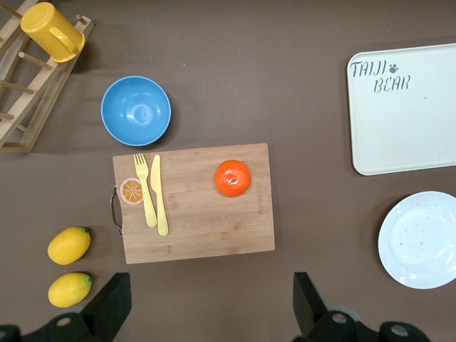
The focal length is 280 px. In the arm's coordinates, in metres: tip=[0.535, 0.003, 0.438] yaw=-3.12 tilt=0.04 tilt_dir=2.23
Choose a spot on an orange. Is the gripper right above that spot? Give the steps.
Orange: at (233, 178)
Where the gripper would land: (220, 182)
Gap right in the image: about 0.026 m
Gap up in the image: about 0.007 m
Image right, in the arm's axes = (cos(yaw), sin(yaw)) = (cos(-3.12), sin(-3.12)) = (-1.000, -0.022)
Image up, in the arm's axes = (-sin(yaw), cos(yaw)) = (0.022, -1.000)
Move = gap right * image right + gap up * image up = 0.026 * (-1.000, -0.022) + 0.007 * (0.022, -1.000) = (-0.026, -0.008) m
Goal = tip + move = (0.535, 0.003) + (-0.026, -0.008) = (0.509, -0.005) m
Length of the move = sqrt((-0.026)^2 + (-0.008)^2) = 0.027 m
Lined up (within 0.02 m)? 0.027 >= 0.02, so no
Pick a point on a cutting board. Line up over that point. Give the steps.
Cutting board: at (211, 224)
Where the gripper would land: (220, 182)
Gap right in the image: about -0.022 m
Gap up in the image: about -0.099 m
Image right, in the arm's axes = (cos(yaw), sin(yaw)) = (cos(-3.12), sin(-3.12)) = (-1.000, -0.022)
Image up, in the arm's axes = (-sin(yaw), cos(yaw)) = (0.022, -1.000)
Move = gap right * image right + gap up * image up = -0.022 * (-1.000, -0.022) + (-0.099) * (0.022, -1.000) = (0.020, 0.099) m
Goal = tip + move = (0.535, 0.003) + (0.020, 0.099) = (0.555, 0.102) m
Length of the move = sqrt(0.020^2 + 0.099^2) = 0.101 m
Lined up to begin with (within 0.02 m)? 0.101 >= 0.02, so no
